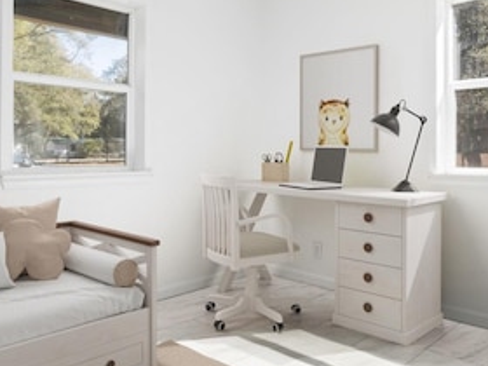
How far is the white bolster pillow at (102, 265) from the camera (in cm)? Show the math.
Opposite edges: (64, 255), (140, 276)
True size ≈ 39.3 cm
Size in the image = sqrt((140 - 64)^2 + (276 - 255)^2) = 79 px
Focal length ≈ 500 px
Distance = focal length * true size / size in the image = 500 * 39.3 / 79 = 248.7 cm
